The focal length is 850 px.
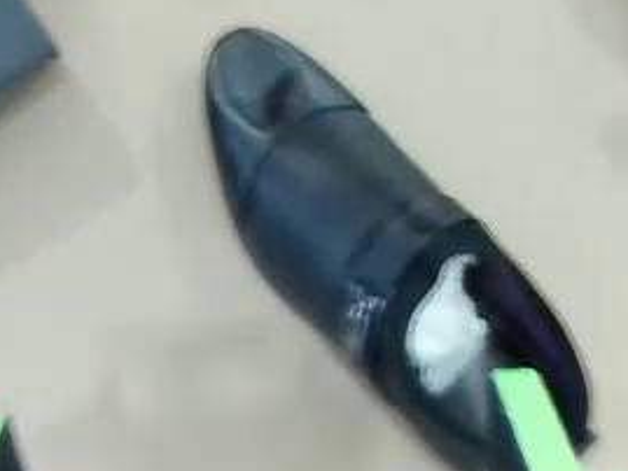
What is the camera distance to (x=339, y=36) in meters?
0.469

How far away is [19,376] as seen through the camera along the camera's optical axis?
16.15 inches

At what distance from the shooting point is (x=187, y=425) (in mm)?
419

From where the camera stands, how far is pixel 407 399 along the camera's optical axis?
0.367 m

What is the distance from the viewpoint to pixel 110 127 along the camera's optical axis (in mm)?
440

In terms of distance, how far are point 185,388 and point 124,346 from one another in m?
0.038

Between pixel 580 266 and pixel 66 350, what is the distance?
28.4 cm

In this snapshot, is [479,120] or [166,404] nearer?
[166,404]

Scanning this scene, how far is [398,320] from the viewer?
1.181ft

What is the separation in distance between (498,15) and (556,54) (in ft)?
0.140

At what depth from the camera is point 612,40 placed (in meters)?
0.497

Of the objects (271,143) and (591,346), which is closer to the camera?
(271,143)

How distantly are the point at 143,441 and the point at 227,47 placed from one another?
206mm

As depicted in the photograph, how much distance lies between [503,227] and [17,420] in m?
0.279

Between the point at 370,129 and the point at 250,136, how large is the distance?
59mm

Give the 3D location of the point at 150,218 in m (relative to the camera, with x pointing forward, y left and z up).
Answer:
(0.435, 0.085, 0.009)

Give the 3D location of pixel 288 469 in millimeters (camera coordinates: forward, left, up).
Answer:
(423, 12, -120)

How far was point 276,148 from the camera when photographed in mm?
407

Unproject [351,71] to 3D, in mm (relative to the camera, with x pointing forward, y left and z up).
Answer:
(467, -22, 91)

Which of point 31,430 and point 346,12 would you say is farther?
point 346,12

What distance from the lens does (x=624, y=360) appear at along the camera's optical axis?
18.14 inches
